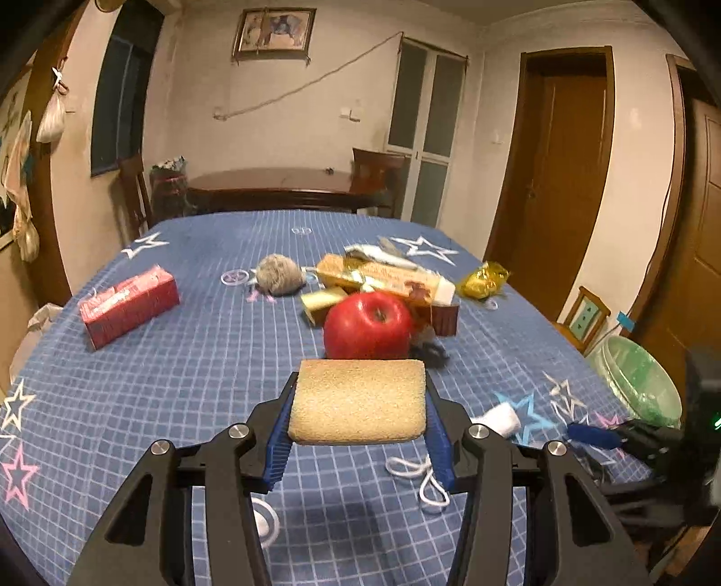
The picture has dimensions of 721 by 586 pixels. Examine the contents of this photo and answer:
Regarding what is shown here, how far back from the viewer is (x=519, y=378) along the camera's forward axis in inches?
10.29

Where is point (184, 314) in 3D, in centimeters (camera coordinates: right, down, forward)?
(-20.3, 0.8, 27.2)

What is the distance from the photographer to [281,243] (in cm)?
49.0

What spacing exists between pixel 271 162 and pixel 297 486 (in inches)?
87.19

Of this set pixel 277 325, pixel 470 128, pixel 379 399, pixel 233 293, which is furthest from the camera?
pixel 470 128

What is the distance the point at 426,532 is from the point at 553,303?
192.5cm

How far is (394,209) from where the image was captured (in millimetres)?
2355

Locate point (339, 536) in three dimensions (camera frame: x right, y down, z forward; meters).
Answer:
(-0.013, 0.134, 0.120)

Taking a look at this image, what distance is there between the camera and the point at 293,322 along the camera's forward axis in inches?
11.51

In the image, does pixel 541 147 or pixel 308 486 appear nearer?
pixel 308 486

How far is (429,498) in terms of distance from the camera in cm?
14.7

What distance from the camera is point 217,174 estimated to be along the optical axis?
1.400 m

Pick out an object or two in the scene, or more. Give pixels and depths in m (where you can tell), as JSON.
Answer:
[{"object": "crinkled gold wrapper", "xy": [480, 281], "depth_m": 0.387}, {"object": "green liner", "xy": [640, 383]}, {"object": "glossy red apple", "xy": [367, 327], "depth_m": 0.215}, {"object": "red carton", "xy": [129, 307], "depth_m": 0.222}, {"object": "blue checked tablecloth", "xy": [203, 361], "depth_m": 0.222}, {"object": "tan sponge", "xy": [357, 401], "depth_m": 0.098}]

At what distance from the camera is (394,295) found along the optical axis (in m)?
0.253

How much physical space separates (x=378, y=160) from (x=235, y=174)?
3.415 ft

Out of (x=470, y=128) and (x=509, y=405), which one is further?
(x=470, y=128)

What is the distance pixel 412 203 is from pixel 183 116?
7.103 ft

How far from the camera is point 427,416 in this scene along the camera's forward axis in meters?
0.093
